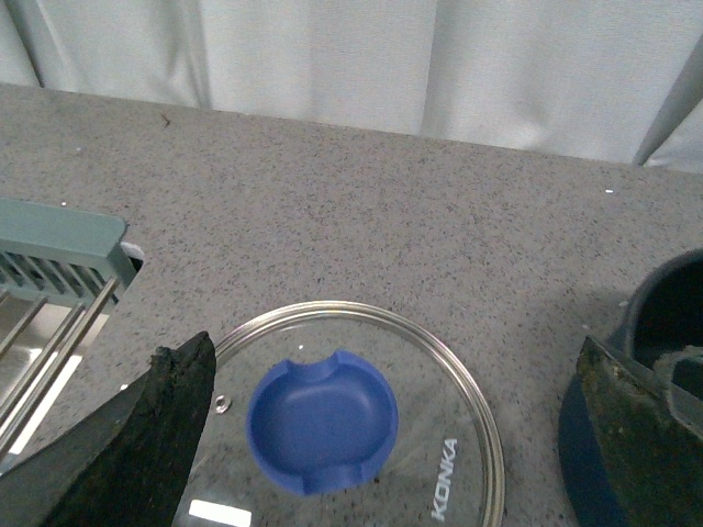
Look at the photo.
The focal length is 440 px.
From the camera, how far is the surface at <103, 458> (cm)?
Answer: 6.3
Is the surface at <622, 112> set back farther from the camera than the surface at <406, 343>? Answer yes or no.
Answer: Yes.
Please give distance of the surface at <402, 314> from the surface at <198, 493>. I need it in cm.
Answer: 14.7
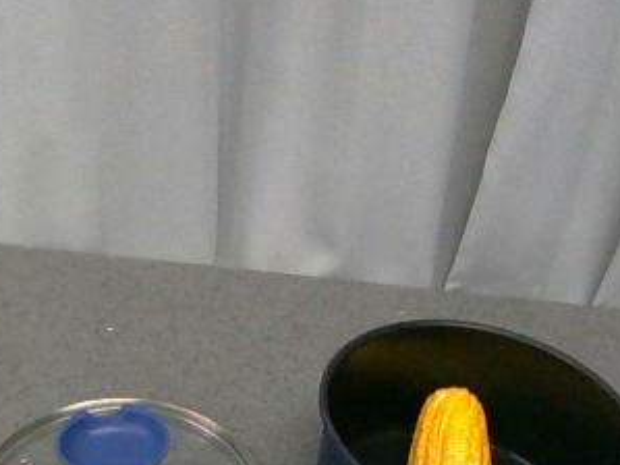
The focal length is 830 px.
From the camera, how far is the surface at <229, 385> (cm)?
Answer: 57.7
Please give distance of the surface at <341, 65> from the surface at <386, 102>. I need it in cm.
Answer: 4.5
